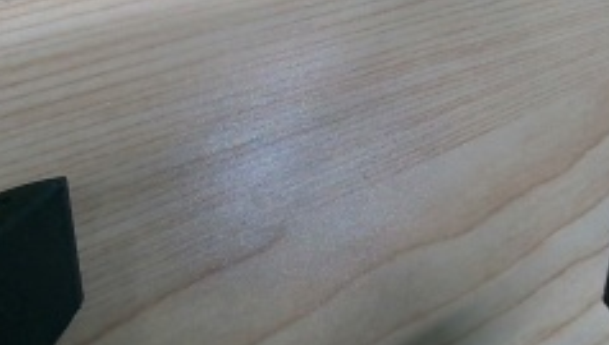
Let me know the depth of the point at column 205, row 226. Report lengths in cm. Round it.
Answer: Approximately 12 centimetres
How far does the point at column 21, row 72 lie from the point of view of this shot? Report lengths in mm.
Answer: Approximately 127 millimetres
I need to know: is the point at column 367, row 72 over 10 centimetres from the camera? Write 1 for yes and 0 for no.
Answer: 1
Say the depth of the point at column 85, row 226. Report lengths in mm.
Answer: Approximately 113 millimetres
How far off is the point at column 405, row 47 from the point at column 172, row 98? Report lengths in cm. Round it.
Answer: Approximately 8 centimetres
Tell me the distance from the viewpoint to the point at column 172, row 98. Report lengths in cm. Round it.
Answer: Approximately 14 centimetres
